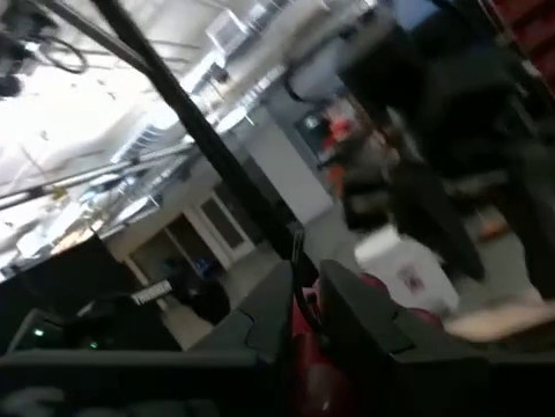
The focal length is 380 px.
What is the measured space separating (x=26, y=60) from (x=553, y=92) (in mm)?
4485

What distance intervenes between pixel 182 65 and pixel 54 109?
5.114 feet

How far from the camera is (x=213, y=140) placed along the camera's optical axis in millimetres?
686

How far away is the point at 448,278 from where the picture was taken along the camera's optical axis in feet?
8.345

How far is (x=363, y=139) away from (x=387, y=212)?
2.613 metres

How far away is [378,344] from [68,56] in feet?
10.514

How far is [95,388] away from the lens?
0.035 metres

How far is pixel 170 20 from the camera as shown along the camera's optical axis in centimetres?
342.7

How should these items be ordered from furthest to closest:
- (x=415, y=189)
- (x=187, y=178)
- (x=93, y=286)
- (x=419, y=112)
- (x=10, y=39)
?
(x=187, y=178)
(x=10, y=39)
(x=93, y=286)
(x=419, y=112)
(x=415, y=189)

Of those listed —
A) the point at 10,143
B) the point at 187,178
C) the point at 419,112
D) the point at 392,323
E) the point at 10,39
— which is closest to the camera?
the point at 392,323

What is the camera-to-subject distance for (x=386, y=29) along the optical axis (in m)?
0.283

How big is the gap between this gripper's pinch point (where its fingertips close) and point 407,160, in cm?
19.4

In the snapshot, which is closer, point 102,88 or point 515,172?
point 515,172

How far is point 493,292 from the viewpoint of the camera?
2.255m

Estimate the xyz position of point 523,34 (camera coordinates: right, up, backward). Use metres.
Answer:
(2.349, 1.665, -3.612)

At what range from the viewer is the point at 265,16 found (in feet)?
12.815

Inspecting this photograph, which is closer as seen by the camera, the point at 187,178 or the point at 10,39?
the point at 10,39

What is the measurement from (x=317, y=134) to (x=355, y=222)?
16.395 ft

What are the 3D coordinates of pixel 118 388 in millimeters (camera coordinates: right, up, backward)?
(-15, -17, -35)

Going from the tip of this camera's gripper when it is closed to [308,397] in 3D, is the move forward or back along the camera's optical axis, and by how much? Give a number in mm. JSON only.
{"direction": "back", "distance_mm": 31}

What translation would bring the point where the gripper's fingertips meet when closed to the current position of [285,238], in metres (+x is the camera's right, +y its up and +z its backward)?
(0.006, -0.036, -0.599)

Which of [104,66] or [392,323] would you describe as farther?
[104,66]

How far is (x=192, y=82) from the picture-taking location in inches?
164.66

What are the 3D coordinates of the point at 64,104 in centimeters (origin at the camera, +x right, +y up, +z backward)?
(-174.4, 84.6, -299.1)

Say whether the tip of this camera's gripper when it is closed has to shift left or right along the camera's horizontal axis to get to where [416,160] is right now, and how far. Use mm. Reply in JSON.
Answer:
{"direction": "right", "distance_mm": 94}

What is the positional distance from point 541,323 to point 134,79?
3.462 m

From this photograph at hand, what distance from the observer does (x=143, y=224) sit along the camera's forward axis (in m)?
5.088
